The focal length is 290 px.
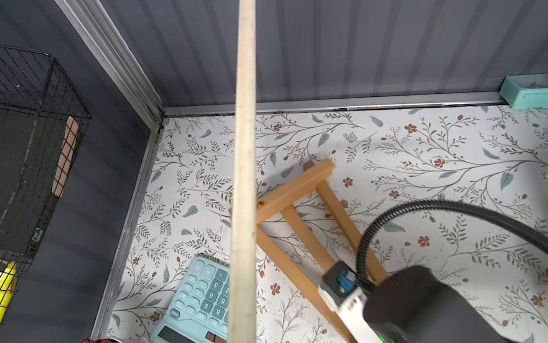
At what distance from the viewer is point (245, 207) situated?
0.10m

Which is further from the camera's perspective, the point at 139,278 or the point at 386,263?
the point at 139,278

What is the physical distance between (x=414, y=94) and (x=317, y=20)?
0.24 metres

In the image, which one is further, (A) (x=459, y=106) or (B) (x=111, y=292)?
(A) (x=459, y=106)

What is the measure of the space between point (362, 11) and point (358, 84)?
13.4cm

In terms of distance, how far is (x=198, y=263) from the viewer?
47.0 cm

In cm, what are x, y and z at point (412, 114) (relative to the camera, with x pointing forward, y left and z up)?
(56.9, -24.2, 9.1)

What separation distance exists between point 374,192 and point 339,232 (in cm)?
8.7

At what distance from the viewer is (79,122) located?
0.966ft

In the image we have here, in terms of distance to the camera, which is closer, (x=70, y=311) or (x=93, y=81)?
(x=70, y=311)

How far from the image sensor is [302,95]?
62.6 centimetres

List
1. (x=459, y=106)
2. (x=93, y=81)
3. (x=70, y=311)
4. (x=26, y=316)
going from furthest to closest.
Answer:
1. (x=459, y=106)
2. (x=93, y=81)
3. (x=70, y=311)
4. (x=26, y=316)

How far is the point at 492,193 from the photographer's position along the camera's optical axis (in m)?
0.48

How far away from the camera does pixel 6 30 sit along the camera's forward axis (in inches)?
14.40

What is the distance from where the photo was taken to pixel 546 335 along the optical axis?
0.39 m

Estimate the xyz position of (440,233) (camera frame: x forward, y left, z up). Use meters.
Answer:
(0.464, -0.246, -0.091)

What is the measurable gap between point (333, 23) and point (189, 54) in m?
0.26

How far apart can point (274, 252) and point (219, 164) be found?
0.21 meters

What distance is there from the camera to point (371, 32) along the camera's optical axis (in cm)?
50.7

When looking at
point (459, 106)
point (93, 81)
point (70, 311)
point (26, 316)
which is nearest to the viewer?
point (26, 316)

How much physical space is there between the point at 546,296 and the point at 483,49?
1.140ft

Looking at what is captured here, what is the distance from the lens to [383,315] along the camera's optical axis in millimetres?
185

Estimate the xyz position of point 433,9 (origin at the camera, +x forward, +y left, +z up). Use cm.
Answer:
(47.4, -22.3, 21.3)
